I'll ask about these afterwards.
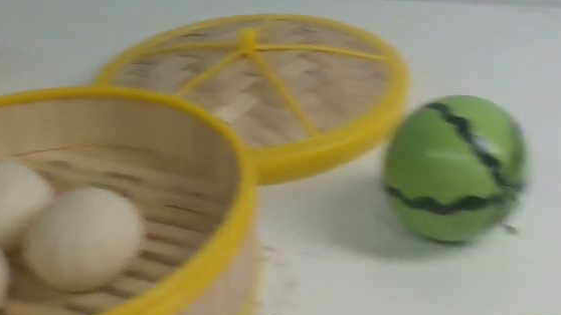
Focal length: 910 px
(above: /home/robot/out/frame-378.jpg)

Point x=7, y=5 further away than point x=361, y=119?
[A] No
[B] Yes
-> B
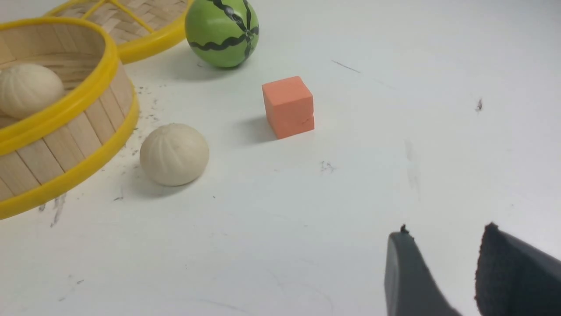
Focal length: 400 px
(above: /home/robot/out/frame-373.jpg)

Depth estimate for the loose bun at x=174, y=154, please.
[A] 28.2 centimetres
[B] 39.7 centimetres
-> A
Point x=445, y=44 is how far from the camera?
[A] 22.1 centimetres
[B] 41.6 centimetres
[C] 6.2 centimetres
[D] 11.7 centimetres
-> B
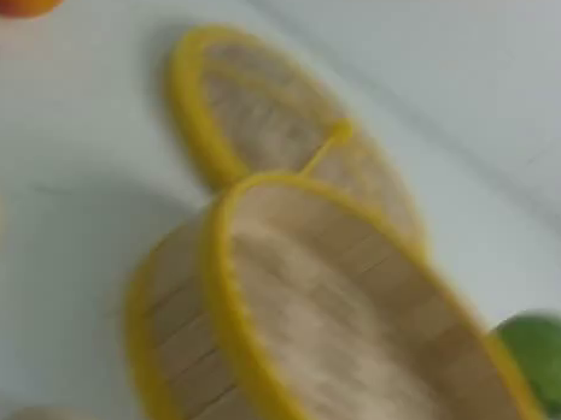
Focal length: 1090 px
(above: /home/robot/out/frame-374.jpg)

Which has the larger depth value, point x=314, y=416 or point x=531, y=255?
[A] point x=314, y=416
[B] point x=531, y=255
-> B
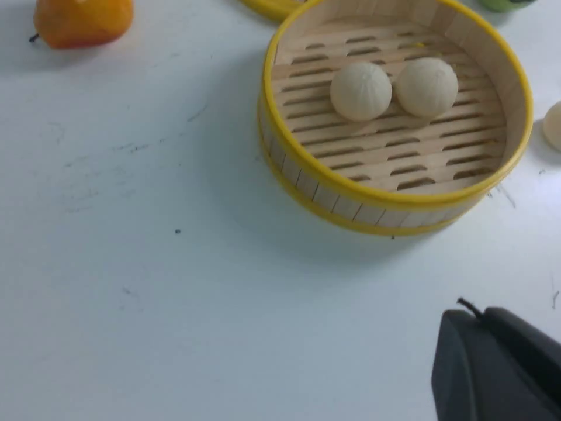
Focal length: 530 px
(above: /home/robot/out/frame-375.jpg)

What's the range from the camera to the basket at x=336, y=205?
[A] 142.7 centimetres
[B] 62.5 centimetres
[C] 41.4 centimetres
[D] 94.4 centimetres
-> C
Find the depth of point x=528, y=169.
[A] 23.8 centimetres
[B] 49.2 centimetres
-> B
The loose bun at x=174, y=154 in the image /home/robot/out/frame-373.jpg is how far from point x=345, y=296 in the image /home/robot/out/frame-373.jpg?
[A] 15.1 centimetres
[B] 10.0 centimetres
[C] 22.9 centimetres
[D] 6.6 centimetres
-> A
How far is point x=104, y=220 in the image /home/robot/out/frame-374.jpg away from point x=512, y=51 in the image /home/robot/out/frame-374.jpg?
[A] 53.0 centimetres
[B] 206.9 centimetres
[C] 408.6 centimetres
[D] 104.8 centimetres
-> A
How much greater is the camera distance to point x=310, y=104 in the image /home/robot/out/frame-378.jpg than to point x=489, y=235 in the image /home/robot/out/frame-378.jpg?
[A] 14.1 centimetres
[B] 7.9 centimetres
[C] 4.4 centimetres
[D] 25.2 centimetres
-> B
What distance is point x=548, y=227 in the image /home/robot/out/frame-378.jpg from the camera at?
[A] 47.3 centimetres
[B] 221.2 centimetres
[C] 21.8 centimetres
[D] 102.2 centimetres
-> A
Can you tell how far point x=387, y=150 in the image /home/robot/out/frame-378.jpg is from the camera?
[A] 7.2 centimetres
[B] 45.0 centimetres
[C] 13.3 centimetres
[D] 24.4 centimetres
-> B
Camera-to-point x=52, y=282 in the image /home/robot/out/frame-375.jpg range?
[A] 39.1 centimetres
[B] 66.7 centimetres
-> A
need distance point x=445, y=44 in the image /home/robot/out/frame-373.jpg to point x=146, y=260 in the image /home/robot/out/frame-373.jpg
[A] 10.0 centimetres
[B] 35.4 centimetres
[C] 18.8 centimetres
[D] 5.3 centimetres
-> B
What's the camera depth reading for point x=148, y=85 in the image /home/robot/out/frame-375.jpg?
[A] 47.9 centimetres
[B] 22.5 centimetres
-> A
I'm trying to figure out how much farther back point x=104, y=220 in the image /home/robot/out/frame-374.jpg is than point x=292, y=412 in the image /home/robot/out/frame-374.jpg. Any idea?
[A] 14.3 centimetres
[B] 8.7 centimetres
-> A
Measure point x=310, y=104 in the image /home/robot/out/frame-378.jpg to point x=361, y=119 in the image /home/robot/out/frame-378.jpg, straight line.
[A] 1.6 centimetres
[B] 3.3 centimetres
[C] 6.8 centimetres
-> B
